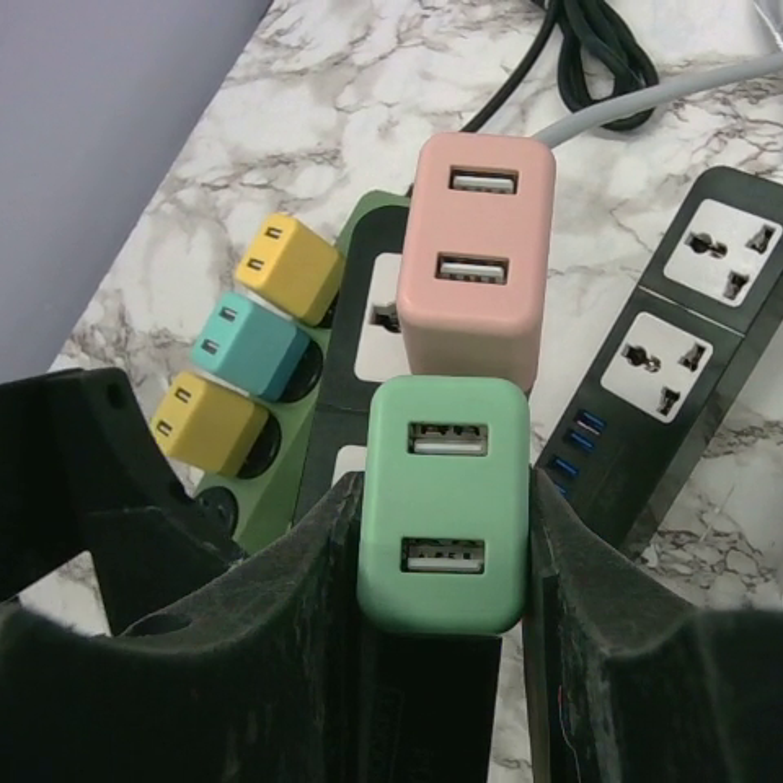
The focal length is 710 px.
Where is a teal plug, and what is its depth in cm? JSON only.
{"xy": [442, 526], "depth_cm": 10.7}
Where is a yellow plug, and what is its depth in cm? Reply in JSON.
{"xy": [289, 268], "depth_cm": 34.9}
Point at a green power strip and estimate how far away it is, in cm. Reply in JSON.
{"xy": [265, 493], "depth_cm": 36.2}
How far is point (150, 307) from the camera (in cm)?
49.9
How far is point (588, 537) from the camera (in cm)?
10.2
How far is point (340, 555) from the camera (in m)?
0.11
